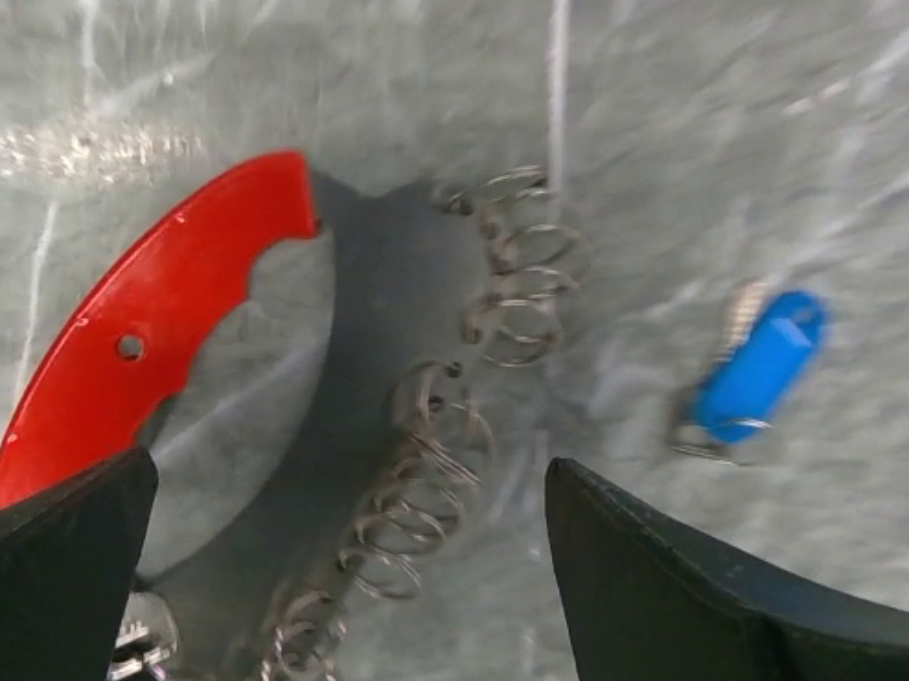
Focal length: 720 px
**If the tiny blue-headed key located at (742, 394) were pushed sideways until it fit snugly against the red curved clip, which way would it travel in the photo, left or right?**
left

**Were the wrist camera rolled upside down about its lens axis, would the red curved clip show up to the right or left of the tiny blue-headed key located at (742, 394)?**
right

